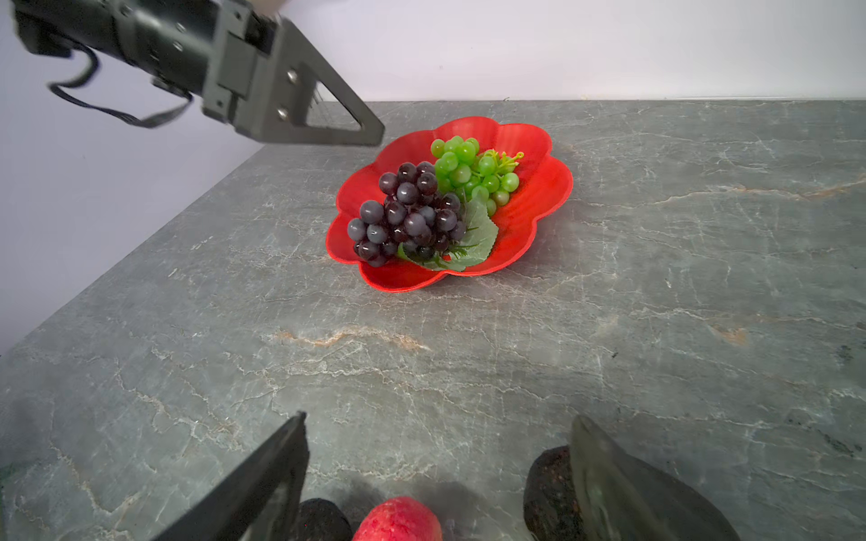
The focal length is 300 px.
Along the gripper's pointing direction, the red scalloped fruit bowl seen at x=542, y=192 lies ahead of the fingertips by 231 millimeters.
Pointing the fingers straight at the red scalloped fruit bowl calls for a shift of 107 millimeters right and 9 millimeters up.
